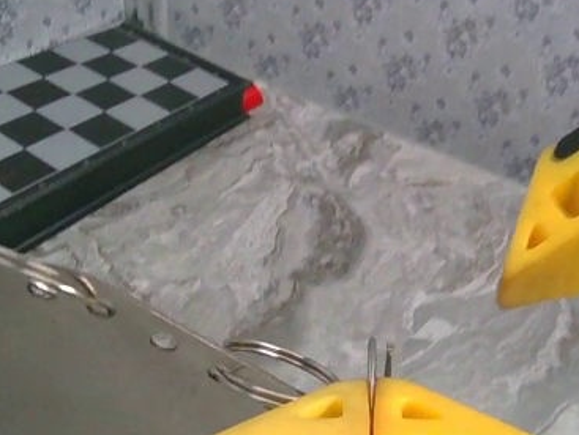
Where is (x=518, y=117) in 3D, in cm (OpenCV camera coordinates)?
(25.7, -11.2, 66.8)

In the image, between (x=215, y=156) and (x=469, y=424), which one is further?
(x=215, y=156)

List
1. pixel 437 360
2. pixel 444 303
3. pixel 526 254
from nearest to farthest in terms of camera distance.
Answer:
pixel 526 254 < pixel 437 360 < pixel 444 303

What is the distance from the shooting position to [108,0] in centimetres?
80.5

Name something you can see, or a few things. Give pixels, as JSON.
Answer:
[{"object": "keyring", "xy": [373, 363]}]

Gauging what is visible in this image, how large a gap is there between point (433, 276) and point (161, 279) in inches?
8.51

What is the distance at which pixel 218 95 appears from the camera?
60.8 cm

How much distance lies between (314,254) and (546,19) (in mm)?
344

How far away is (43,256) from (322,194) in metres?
0.24

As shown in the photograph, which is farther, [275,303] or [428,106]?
[428,106]

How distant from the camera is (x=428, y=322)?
1.555 ft

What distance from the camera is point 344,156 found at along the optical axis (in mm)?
625

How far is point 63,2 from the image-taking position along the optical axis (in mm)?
745

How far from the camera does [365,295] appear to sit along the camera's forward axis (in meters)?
0.49

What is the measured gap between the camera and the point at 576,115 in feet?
2.08

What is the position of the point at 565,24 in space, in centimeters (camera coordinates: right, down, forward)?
(27.8, -19.5, 58.9)

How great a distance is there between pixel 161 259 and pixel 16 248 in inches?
4.05

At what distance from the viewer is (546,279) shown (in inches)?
5.90
